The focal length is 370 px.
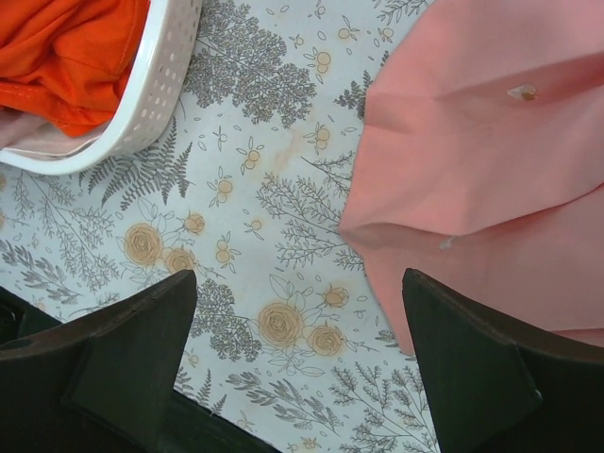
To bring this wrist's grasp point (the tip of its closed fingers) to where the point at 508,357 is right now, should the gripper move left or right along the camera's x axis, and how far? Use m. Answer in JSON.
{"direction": "right", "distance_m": 0.042}

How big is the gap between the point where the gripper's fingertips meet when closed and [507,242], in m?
0.116

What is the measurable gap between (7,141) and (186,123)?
13.0 centimetres

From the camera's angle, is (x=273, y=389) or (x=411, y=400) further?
(x=273, y=389)

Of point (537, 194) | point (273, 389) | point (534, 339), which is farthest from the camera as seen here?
point (273, 389)

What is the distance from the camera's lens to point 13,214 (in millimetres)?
372

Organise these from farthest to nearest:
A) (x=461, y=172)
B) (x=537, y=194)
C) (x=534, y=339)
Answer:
(x=461, y=172) → (x=537, y=194) → (x=534, y=339)

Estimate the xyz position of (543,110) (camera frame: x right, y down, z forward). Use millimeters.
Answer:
(131, -65, 200)

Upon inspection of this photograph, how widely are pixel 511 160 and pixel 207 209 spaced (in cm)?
23.6

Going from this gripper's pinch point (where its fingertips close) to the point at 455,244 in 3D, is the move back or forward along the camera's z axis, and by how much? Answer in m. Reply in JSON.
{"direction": "forward", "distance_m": 0.090}

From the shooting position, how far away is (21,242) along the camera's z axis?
372mm

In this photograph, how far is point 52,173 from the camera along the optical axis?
0.836ft

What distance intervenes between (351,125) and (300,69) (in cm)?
6.3

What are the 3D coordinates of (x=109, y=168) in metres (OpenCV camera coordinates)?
(-0.180, -0.058, 0.344)

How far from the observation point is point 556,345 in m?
0.074

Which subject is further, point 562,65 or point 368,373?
point 368,373

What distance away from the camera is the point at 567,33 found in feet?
0.552

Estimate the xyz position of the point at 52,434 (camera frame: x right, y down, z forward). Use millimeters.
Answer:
(-46, 38, 68)

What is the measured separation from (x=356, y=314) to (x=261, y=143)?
163mm

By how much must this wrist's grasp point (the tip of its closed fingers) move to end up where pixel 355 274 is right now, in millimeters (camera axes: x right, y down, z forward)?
(45, 17, 156)

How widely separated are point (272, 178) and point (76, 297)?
233 mm

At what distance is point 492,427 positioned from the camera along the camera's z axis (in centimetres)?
7.9

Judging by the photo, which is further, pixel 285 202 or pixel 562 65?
pixel 285 202

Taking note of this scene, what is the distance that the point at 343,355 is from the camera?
1.029 feet

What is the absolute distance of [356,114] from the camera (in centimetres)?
29.4

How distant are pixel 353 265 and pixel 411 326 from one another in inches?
6.51

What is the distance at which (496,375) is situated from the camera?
7.7cm
